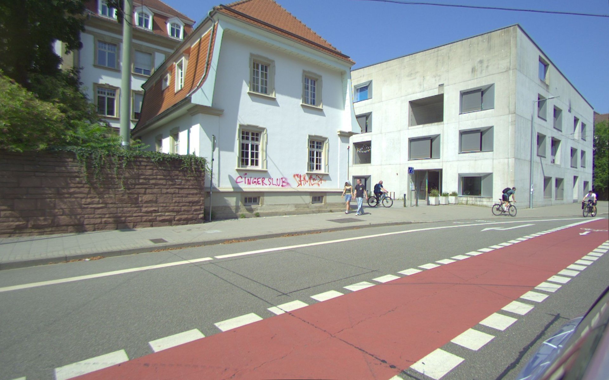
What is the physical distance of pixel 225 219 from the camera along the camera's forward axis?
12295 millimetres

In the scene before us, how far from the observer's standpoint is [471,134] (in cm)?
2659

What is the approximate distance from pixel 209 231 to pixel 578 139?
43849 mm

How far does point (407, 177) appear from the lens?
31.0 meters

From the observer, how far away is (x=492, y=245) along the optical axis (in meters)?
8.33

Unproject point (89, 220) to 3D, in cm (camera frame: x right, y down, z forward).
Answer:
(-628, 98, 939)

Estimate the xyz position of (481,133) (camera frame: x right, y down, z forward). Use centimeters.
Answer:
(1491, -418, 2593)

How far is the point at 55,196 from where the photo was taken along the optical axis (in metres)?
8.86

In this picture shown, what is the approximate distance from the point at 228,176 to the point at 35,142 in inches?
247

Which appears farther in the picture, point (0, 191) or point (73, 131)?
point (73, 131)

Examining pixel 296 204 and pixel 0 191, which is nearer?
pixel 0 191

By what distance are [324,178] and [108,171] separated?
32.7 feet

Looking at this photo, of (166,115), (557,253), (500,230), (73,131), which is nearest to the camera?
(557,253)

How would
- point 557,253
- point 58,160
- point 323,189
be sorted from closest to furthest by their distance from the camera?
point 557,253
point 58,160
point 323,189

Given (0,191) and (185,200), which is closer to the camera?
(0,191)

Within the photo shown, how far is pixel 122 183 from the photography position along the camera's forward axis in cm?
982

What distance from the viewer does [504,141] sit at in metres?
24.4

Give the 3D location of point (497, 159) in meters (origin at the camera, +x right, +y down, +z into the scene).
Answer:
(15.46, -2.07, 24.76)

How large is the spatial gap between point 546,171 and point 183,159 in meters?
31.3

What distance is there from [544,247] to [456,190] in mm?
19560

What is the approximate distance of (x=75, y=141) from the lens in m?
10.0

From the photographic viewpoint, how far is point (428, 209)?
782 inches

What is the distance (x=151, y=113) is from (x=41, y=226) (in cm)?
1132
